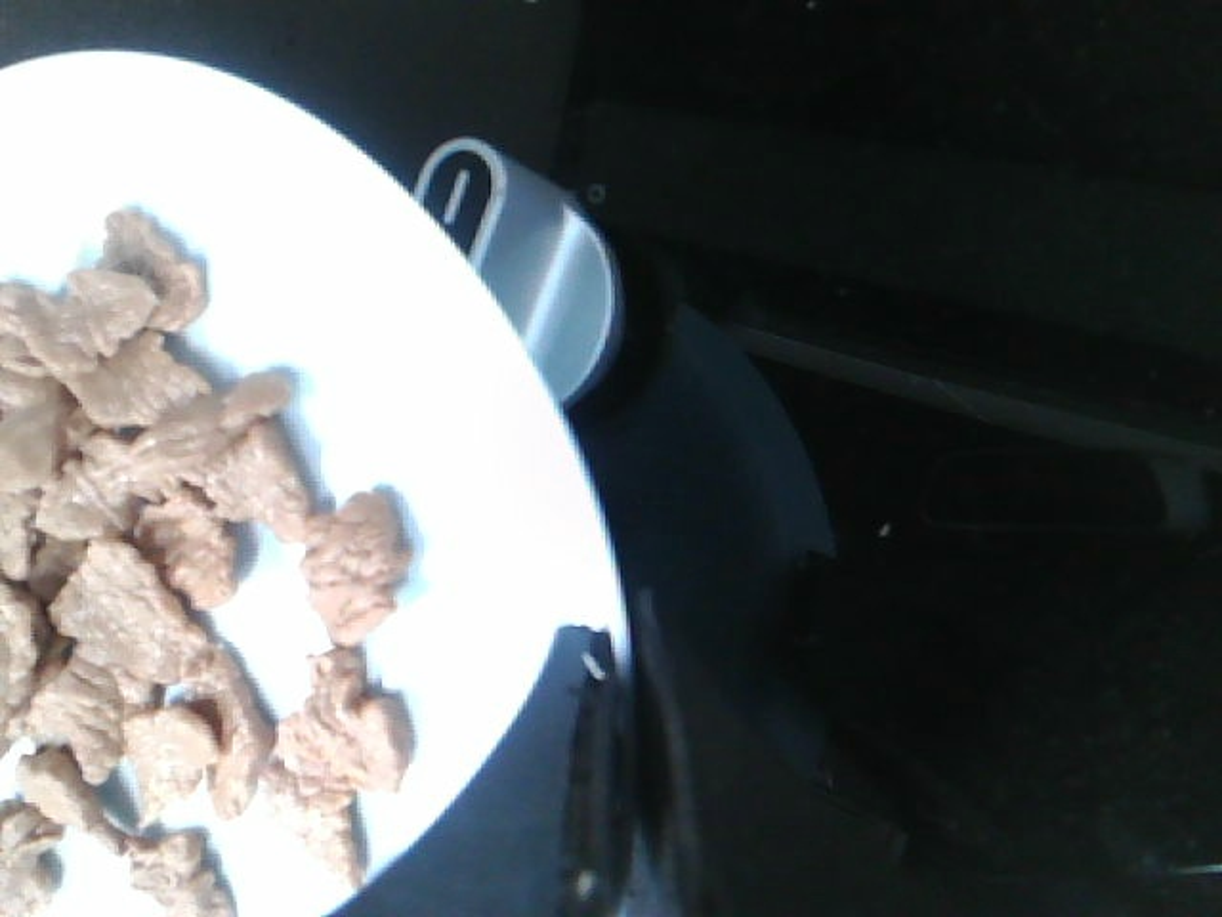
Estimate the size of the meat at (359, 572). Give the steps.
Physical size: about 1.8 cm
Opposite edges: (331, 515), (383, 619)
Size in pixels = sqrt((383 - 331)^2 + (619 - 515)^2) = 116 px
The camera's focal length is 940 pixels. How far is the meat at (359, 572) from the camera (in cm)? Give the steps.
Depth = focal length * physical size / size in pixels = 940 * 1.8 / 116 = 14.6 cm
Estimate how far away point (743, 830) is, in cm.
6.5
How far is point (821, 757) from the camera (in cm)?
15.5
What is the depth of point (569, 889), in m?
0.062
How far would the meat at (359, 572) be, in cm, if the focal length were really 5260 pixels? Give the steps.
Depth = focal length * physical size / size in pixels = 5260 * 1.8 / 116 = 81.6 cm
